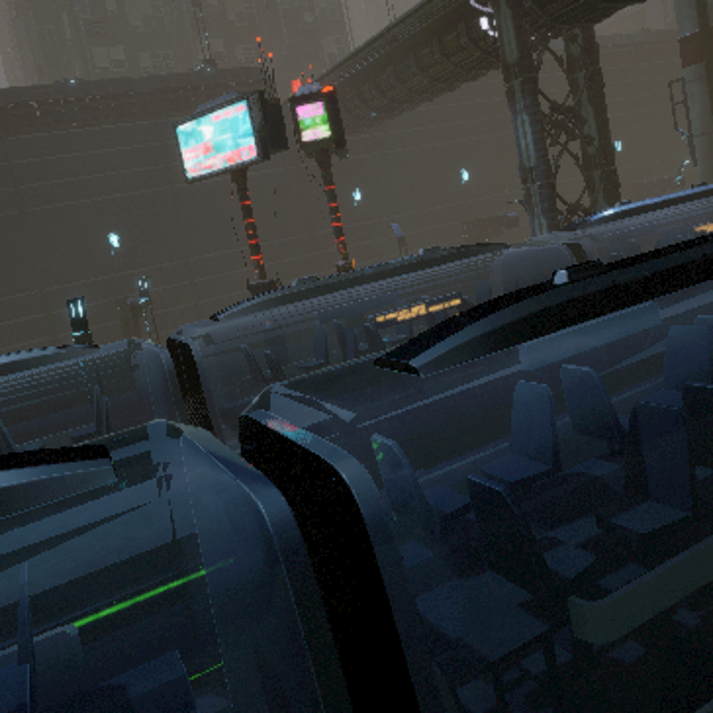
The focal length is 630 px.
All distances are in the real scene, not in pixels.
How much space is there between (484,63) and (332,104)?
25.2 ft

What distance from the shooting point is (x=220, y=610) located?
191 inches

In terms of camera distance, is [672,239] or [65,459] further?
[672,239]

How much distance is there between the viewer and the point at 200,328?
2676cm

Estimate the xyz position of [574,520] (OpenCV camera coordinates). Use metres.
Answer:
(1.82, 1.35, 5.71)

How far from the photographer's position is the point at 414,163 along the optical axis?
31268mm

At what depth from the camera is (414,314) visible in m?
11.0

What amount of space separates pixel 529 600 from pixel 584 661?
6.71 feet

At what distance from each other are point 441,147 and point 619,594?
30.7m

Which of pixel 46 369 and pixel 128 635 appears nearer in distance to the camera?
pixel 128 635

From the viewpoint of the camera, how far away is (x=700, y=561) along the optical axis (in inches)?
167

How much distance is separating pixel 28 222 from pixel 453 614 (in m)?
23.8

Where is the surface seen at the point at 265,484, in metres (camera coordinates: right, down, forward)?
(-0.48, 0.64, 3.24)

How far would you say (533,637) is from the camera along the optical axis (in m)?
4.14

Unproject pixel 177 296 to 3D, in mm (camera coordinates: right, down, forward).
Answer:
(-7761, -2637, 26111)

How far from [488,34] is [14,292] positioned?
19.5m

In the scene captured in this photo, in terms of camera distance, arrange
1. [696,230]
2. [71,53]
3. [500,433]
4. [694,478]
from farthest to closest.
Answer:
1. [71,53]
2. [696,230]
3. [500,433]
4. [694,478]

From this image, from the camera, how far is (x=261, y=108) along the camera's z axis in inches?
529

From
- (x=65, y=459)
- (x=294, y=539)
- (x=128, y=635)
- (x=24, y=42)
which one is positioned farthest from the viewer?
(x=24, y=42)

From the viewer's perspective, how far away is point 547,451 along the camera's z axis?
5663 millimetres

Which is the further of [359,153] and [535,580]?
[359,153]

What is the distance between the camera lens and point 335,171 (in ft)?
95.6

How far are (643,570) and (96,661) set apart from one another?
7.51 m
